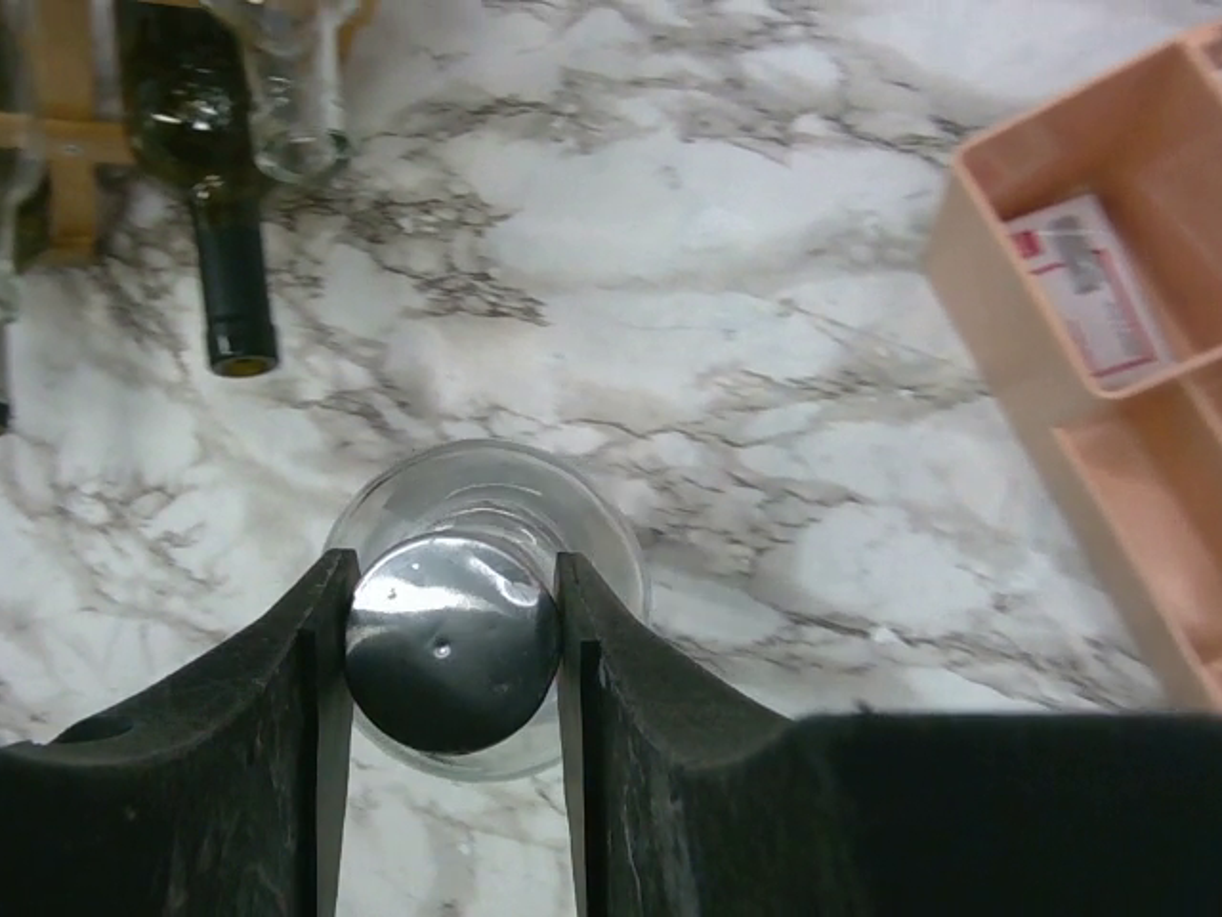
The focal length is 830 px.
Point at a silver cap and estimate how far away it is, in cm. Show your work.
Position in the image: (451, 619)
Opposite edges: (453, 535), (453, 753)
Size in the image = 753 − 535 = 218 px
Actual size ≈ 3.3 cm
Distance = focal length × actual size ÷ size in the image = 830 × 3.3 ÷ 218 = 12.6 cm
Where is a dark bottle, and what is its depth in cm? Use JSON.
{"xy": [182, 67], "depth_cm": 33.6}
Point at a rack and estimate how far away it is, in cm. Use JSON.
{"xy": [63, 58], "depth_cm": 33.4}
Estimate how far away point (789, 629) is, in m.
0.322
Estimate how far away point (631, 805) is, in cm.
6.8
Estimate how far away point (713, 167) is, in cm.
35.7
